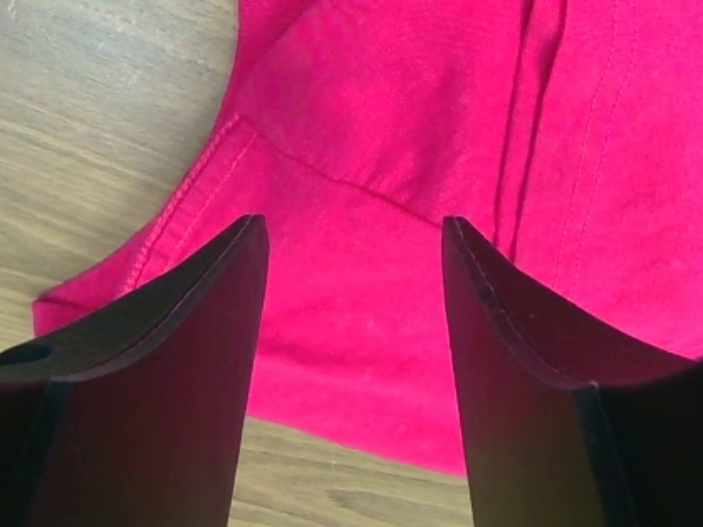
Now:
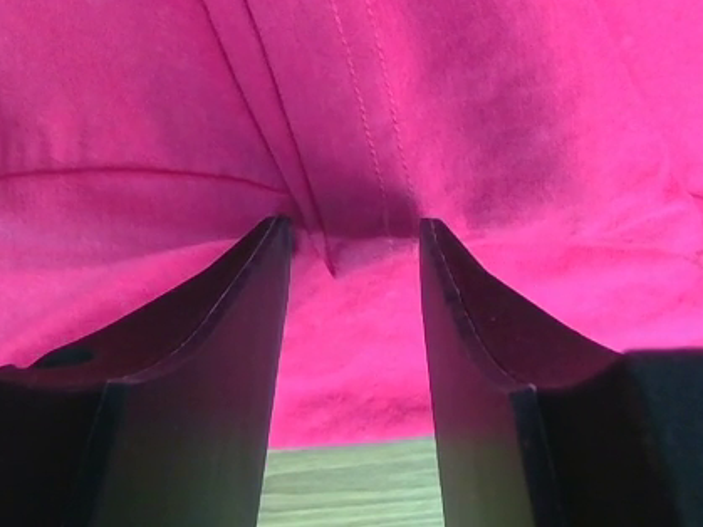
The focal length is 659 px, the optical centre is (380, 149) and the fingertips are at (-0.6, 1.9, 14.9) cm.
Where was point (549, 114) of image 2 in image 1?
[684, 254]
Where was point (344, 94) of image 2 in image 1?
[563, 202]
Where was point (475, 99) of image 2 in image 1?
[642, 233]
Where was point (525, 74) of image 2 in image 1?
[682, 224]
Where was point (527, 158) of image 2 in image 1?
[660, 280]
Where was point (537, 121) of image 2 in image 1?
[676, 256]
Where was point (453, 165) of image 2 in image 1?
[608, 273]
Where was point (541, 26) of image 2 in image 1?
[699, 198]
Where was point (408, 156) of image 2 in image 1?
[582, 258]
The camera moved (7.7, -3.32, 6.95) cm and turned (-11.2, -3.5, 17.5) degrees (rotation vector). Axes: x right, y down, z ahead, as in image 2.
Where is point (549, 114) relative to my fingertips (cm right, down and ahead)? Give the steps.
Same point in image 1: (684, 254)
Lens distortion: small
With the camera's turn undone = (684, 254) rotated by (11.2, 3.5, -17.5) degrees = (733, 22)
Disparity in x = 733 - 549 = 184 px
Pixels from centre = 733 - 380 = 353 px
Depth = (focal length * move right - pixels from centre * move ahead) / disparity = (659 * 7.7 - 353 * 6.95) / 184 = (5074.3 - 2453.35) / 184 = 2620.95 / 184 = 14.2 cm
Right of the camera = (x - centre x) * depth / focal length = (549 - 380) * 14.2 / 659 = 3.6 cm
Down from the camera = (y - centre y) * depth / focal length = (114 - 149) * 14.2 / 659 = -0.8 cm
Offset = (right, down, depth) - fingertips = (3.6, -0.8, 14.2) - (-0.6, 1.9, 14.9) = (4.2, -2.7, -0.7) cm
Is that point where the fingertips would close? no
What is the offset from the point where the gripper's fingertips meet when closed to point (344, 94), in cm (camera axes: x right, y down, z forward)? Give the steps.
Same point in image 1: (563, 202)
Lens distortion: small
With the camera's turn undone = (563, 202) rotated by (11.2, 3.5, -17.5) degrees = (597, 9)
Disparity in x = 597 - 344 = 253 px
Pixels from centre = 597 - 380 = 217 px
Depth = (focal length * move right - pixels from centre * move ahead) / disparity = (659 * 7.7 - 217 * 6.95) / 253 = (5074.3 - 1508.15) / 253 = 3566.15 / 253 = 14.1 cm
Right of the camera = (x - centre x) * depth / focal length = (344 - 380) * 14.1 / 659 = -0.8 cm
Down from the camera = (y - centre y) * depth / focal length = (94 - 149) * 14.1 / 659 = -1.2 cm
Offset = (right, down, depth) - fingertips = (-0.8, -1.2, 14.1) - (-0.6, 1.9, 14.9) = (-0.2, -3.1, -0.8) cm
Is that point where the fingertips would close? no
